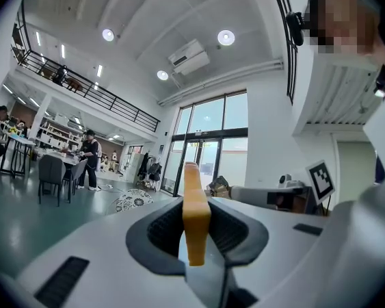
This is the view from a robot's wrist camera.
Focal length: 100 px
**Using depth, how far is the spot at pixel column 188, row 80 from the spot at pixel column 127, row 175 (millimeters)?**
It's about 5706 mm.

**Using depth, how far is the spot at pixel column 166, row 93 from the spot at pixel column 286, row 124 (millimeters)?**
It's about 5805 mm.

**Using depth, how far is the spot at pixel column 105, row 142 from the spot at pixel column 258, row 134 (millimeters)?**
It's about 8067 mm.

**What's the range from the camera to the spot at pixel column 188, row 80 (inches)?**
171.5 in or so.

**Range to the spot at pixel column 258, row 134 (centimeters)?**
It's roughly 245.5 cm from the lens.

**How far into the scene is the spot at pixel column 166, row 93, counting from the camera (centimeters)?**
The camera is 529.3 cm from the spot at pixel column 166, row 93.

